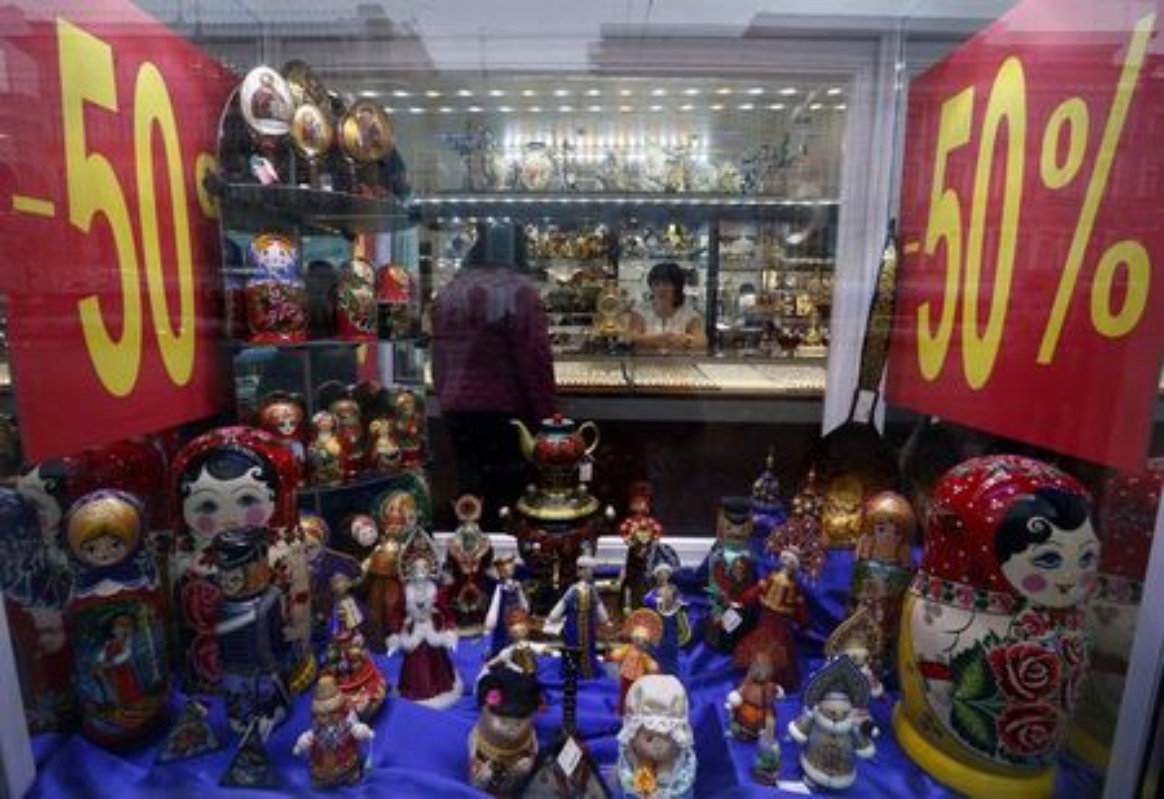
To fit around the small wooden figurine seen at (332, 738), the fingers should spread 0.08 m.
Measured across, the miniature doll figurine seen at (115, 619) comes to 0.10 m.
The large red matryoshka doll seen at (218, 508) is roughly 0.14 m across.
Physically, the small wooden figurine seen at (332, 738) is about 0.11 m in length.
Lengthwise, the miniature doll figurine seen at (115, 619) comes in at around 0.26 m.
